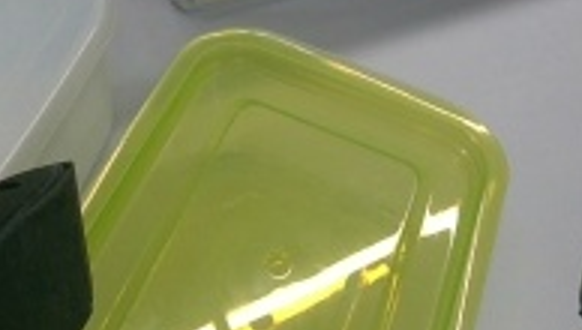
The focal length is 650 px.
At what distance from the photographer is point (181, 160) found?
8.36 inches

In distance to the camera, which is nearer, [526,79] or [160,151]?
[160,151]

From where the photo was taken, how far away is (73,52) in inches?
7.39

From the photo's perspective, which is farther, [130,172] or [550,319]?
[550,319]

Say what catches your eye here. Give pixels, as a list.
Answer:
- lime-green lidded container (274, 310)

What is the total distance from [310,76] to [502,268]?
101mm

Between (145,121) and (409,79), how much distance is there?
0.430 ft

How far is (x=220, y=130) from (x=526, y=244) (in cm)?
12.4

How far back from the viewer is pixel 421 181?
0.225 metres

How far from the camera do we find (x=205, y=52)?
213 millimetres

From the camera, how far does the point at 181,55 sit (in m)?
0.212

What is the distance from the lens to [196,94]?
0.713 ft

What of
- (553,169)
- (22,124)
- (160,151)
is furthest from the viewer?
(553,169)

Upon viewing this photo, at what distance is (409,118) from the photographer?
0.218 m

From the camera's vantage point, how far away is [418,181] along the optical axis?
8.84 inches

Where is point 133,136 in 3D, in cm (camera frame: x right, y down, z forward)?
(-4.7, -0.8, 19.6)

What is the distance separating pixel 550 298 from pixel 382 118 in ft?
0.305

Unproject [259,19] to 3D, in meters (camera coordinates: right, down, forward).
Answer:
(-0.014, -0.063, 0.291)
